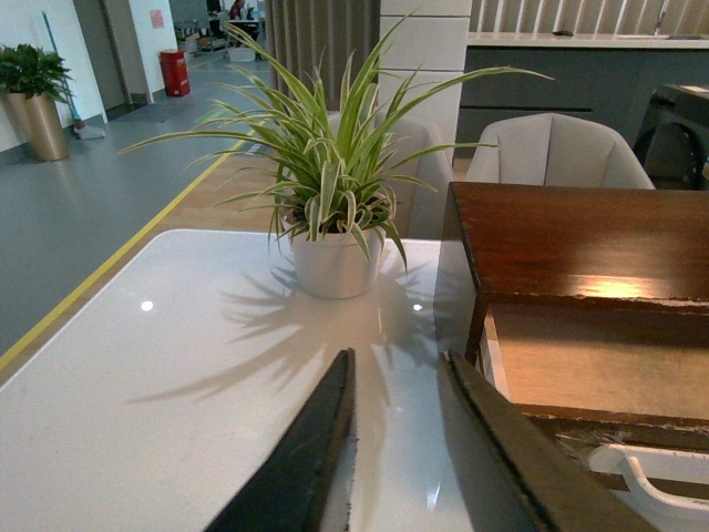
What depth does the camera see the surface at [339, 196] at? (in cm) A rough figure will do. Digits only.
61
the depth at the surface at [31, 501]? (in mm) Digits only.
432
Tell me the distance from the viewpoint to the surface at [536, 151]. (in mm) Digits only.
1108
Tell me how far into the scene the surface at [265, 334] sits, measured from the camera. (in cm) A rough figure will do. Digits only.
65
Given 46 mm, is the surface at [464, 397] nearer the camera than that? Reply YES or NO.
NO
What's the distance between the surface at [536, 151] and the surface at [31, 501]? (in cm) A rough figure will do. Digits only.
116
